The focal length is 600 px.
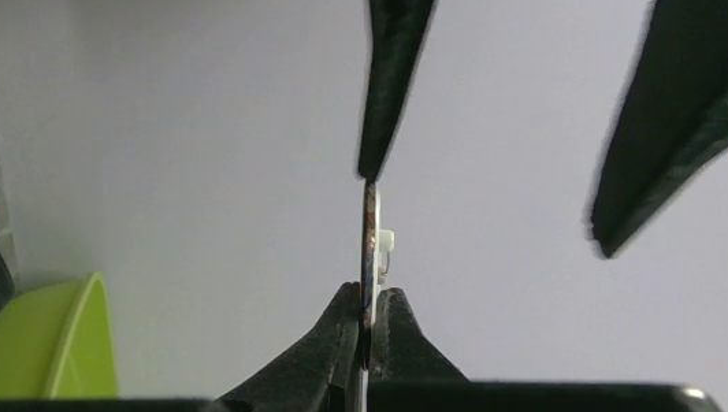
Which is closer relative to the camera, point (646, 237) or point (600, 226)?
point (600, 226)

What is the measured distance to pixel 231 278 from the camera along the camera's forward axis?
68.4 centimetres

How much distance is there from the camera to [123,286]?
66.1cm

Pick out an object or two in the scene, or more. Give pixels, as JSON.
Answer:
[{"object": "brooch", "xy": [366, 242]}]

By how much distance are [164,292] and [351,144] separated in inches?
10.48

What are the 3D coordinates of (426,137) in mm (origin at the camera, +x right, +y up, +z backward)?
(68, 73, -641)

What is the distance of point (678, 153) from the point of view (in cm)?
10.8

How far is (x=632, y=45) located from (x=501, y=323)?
1.224ft

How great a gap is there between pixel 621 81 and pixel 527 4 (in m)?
0.151

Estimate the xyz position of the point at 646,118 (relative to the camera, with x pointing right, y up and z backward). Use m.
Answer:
(0.059, 0.018, -0.121)

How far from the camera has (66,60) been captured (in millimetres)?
560

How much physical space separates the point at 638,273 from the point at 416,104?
401mm

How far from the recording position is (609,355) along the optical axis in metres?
0.833

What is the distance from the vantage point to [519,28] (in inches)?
23.86

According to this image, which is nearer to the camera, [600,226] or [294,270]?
[600,226]

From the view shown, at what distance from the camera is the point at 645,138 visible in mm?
119

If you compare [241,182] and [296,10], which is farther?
[241,182]

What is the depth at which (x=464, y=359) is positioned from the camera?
2.571ft
